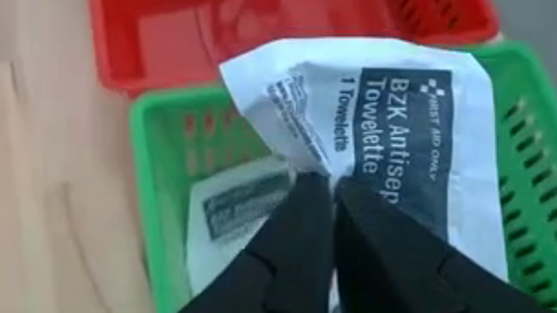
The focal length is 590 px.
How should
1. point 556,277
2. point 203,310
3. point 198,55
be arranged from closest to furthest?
1. point 203,310
2. point 556,277
3. point 198,55

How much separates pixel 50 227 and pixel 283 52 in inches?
6.26

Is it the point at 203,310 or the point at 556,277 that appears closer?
the point at 203,310

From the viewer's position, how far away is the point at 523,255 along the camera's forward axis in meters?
0.237

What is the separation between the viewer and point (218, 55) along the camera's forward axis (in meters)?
0.270

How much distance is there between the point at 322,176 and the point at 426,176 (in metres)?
0.021

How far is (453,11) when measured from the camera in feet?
0.800

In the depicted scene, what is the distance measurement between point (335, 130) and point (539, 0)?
1.507m

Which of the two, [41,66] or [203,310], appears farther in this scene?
[41,66]

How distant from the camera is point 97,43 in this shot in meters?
0.201

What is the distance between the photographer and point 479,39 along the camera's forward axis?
0.728 feet

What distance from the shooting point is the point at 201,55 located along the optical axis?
269 mm

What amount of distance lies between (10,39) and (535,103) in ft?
0.735

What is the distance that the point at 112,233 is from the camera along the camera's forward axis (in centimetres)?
23.6

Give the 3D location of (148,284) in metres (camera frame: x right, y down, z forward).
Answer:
(-0.049, 0.048, 0.230)

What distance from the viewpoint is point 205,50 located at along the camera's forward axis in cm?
27.0

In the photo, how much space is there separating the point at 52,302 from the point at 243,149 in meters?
0.091

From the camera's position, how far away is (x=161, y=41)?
0.269 meters

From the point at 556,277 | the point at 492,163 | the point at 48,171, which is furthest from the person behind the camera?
the point at 48,171

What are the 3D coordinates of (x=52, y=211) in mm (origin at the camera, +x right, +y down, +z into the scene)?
(-89, 21, 236)

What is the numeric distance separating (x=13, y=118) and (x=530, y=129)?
20.9 cm

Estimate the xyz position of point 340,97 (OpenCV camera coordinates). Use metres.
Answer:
(0.012, -0.011, 0.112)

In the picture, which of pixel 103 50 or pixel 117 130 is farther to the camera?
pixel 117 130
